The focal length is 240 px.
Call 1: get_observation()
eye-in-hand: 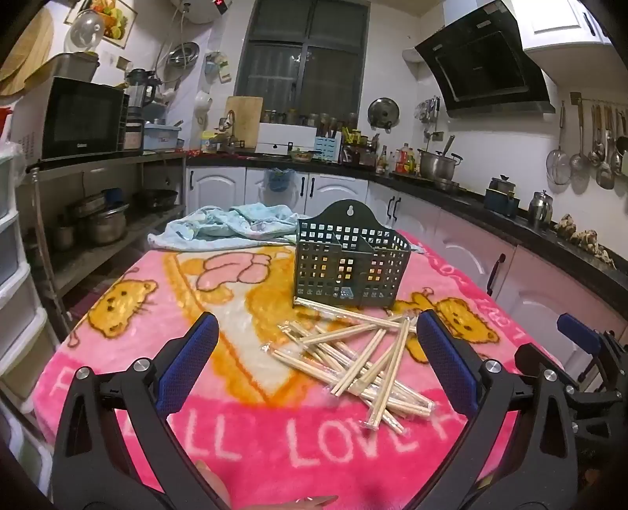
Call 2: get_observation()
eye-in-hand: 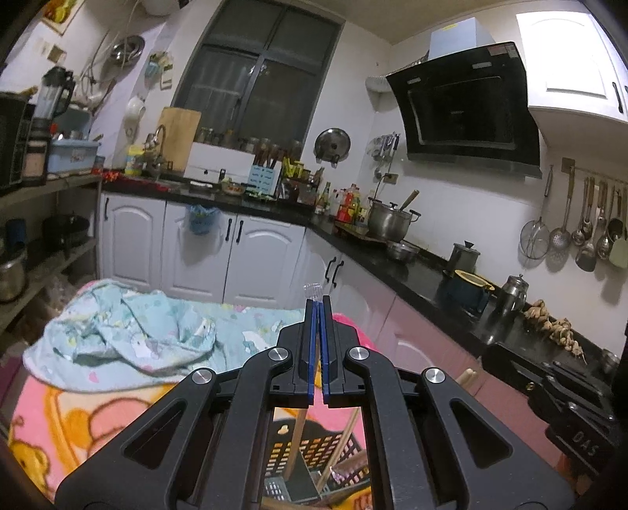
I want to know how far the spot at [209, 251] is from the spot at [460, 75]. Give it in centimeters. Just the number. 160.6
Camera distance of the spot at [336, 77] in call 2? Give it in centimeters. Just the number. 170.0
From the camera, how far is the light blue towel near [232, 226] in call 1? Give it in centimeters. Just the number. 59.4
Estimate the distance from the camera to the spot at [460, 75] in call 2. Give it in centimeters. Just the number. 74.6
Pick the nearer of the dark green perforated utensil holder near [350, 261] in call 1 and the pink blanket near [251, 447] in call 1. pink blanket
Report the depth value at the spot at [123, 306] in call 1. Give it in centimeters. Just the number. 28.6
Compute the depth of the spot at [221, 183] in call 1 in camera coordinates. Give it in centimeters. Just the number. 147.5
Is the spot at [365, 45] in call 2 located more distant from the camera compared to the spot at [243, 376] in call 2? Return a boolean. true
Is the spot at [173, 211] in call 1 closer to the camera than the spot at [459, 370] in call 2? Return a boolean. false
